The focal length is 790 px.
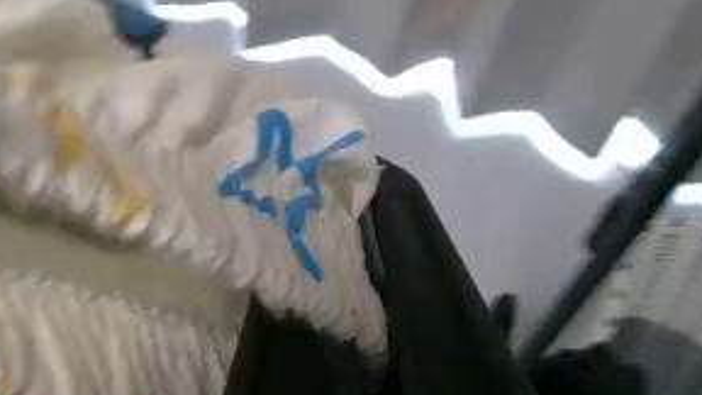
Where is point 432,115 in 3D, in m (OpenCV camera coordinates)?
(0.131, -0.136, 1.318)

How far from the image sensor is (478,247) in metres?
1.228

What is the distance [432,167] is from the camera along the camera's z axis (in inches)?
50.40

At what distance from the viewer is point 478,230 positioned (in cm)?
123.9

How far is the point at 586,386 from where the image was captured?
66.2 centimetres

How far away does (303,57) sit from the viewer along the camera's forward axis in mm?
1351

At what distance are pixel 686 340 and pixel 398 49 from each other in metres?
0.650

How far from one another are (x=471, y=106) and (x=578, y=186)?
21.4 centimetres

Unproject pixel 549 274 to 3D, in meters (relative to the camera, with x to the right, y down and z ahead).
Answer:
(0.295, 0.114, 1.215)

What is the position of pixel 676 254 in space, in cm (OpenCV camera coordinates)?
(31.1, 5.4, 78.7)

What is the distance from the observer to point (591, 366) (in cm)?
67.2

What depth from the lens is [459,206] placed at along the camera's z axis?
1.257 m

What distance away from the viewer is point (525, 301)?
1.196 m

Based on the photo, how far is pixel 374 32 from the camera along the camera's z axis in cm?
128.5
